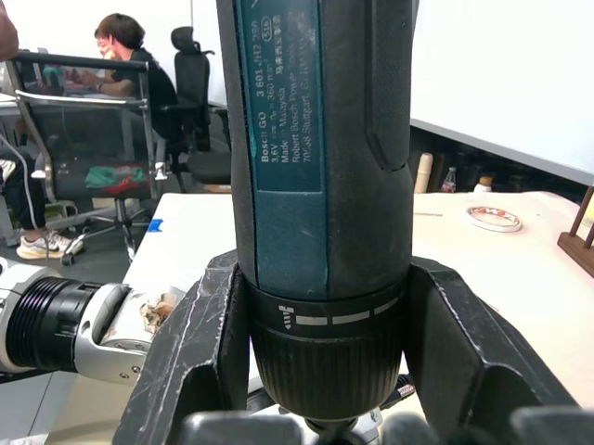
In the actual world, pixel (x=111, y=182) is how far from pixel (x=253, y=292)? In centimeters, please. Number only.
167.7
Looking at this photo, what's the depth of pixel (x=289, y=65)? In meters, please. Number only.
0.060
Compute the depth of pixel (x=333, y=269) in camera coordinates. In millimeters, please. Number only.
68
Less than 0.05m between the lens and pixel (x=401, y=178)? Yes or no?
No
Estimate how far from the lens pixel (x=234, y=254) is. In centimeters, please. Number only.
8.6
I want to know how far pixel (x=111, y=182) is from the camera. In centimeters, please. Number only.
154.2
